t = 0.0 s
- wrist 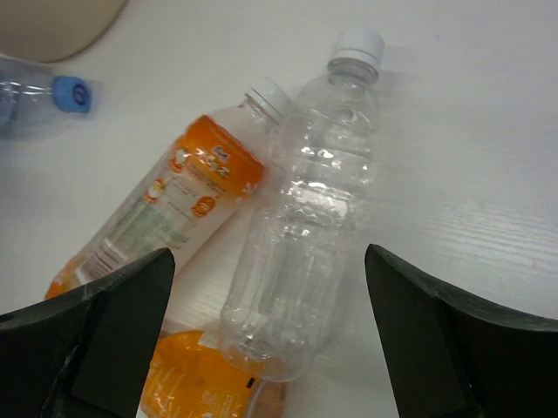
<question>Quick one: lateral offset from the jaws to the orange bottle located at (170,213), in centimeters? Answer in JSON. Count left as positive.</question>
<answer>{"left_cm": 6.4}</answer>
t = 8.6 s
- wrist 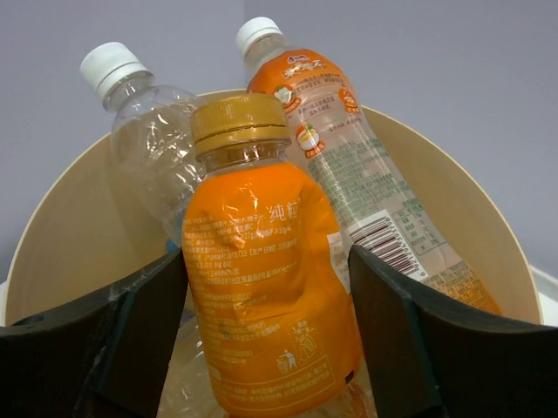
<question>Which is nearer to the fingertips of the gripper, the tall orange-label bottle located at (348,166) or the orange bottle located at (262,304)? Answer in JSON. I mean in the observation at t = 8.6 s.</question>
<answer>{"result": "orange bottle"}</answer>
